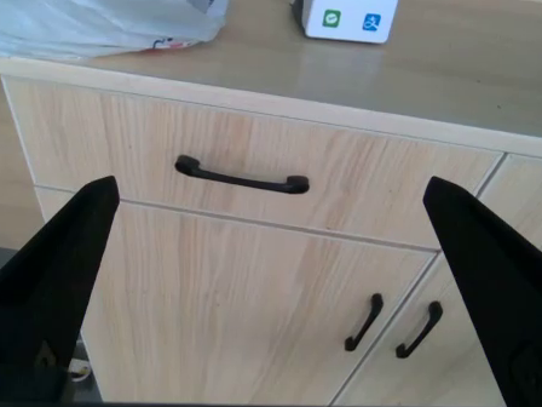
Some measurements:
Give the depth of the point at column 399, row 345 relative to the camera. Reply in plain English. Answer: The point at column 399, row 345 is at a depth of 22.1in.
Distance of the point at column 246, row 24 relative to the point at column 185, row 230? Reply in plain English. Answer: The point at column 185, row 230 and the point at column 246, row 24 sit about 9.2in from each other.
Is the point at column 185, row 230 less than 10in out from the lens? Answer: No
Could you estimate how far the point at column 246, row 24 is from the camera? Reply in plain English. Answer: The point at column 246, row 24 sits 17.2in from the camera.
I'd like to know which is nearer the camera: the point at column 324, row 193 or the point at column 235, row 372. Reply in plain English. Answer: For the point at column 324, row 193 versus the point at column 235, row 372, closer to the camera is the point at column 324, row 193.
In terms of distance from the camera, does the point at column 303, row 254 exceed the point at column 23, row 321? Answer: Yes
